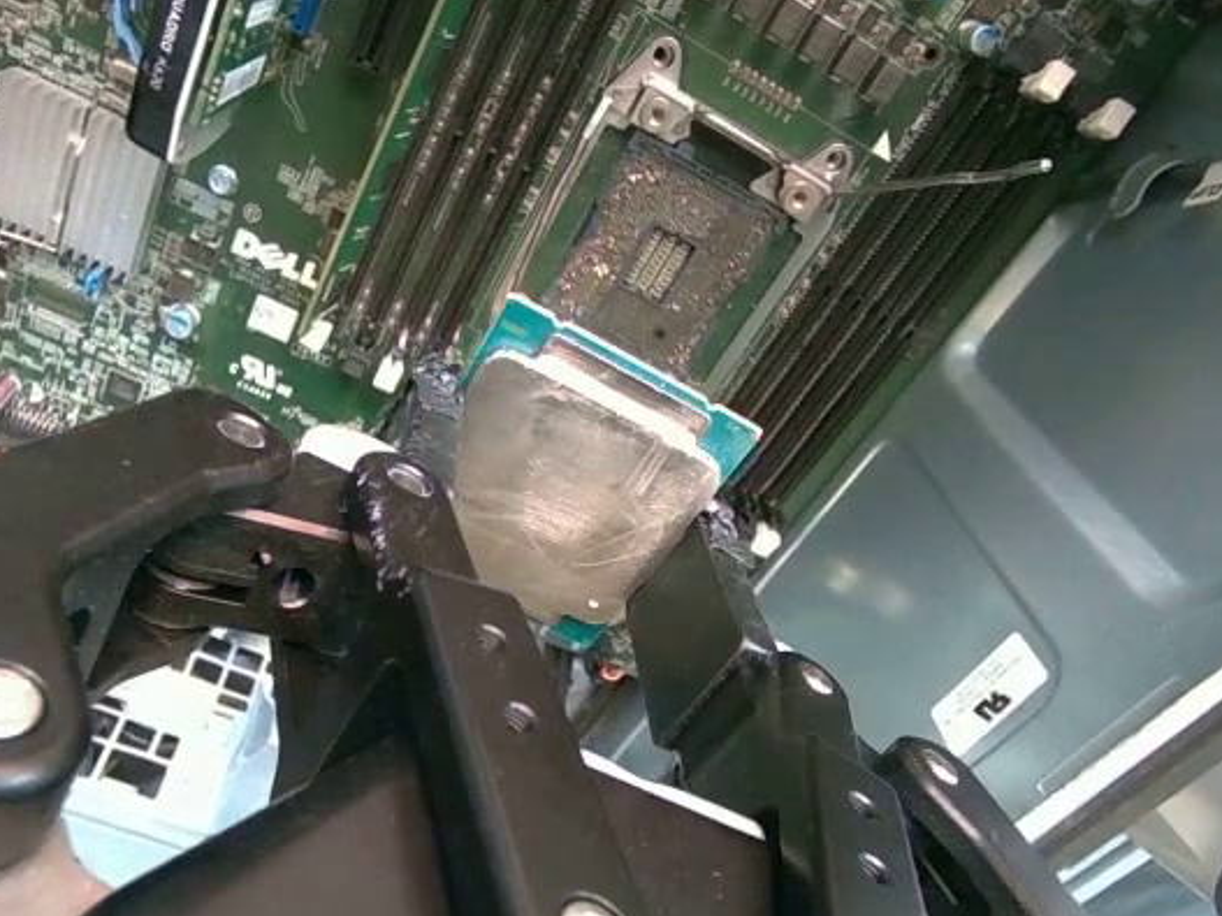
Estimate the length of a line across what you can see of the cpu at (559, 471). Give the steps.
Real size ~ 4.1 cm
Endpoints: (460, 415), (677, 539)
Size in pixels = sqrt((677 - 460)**2 + (539 - 415)**2) = 250 px
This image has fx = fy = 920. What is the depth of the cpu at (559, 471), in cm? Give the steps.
Depth = focal length * real size / size in pixels = 920 * 4.1 / 250 = 15.1 cm
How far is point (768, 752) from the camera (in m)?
0.105
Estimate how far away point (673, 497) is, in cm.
14.5
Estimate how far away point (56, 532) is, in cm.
7.5
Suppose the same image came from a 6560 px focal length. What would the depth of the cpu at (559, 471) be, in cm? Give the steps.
Depth = focal length * real size / size in pixels = 6560 * 4.1 / 250 = 107.6 cm
